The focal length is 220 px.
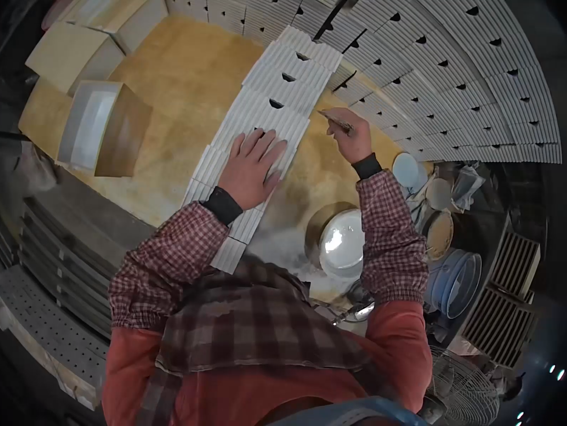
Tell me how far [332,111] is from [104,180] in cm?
58.1

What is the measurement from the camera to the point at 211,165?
34.9 cm

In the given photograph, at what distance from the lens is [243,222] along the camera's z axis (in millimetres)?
371

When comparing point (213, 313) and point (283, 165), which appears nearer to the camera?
point (213, 313)

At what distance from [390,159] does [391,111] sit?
251mm

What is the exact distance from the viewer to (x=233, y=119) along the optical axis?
1.132 feet

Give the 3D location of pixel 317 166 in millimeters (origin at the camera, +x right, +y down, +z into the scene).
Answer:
(96, -130, 595)

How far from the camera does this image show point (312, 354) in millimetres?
199

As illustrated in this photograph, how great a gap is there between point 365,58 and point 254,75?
26.1cm

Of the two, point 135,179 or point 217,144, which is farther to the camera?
point 135,179

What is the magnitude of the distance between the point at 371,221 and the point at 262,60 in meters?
0.354

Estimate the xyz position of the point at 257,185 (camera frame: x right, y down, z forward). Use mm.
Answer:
(-40, -43, 337)

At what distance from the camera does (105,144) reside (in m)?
0.301

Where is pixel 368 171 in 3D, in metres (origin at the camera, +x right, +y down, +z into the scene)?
(0.147, -0.070, 0.354)

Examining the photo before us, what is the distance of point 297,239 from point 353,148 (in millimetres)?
326

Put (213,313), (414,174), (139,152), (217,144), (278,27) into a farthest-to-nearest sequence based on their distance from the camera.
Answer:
(414,174) > (139,152) > (278,27) > (217,144) > (213,313)

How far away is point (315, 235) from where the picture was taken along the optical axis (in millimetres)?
603

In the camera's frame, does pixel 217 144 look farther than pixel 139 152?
No

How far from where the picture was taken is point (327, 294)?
2.093 feet

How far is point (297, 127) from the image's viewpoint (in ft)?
1.211

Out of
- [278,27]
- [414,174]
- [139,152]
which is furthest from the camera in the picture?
[414,174]

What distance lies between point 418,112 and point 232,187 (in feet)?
1.569

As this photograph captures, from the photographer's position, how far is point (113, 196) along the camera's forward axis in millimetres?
455
